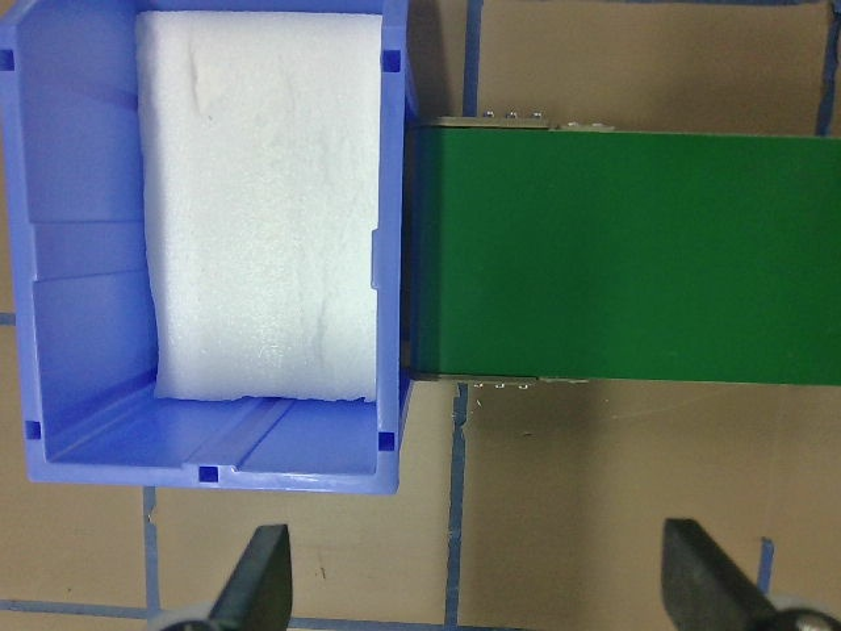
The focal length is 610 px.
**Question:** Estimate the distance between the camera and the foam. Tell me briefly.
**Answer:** Looks like 39.4 cm.

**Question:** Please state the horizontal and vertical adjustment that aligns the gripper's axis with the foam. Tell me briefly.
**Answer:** That's 11.9 cm left and 17.2 cm up.

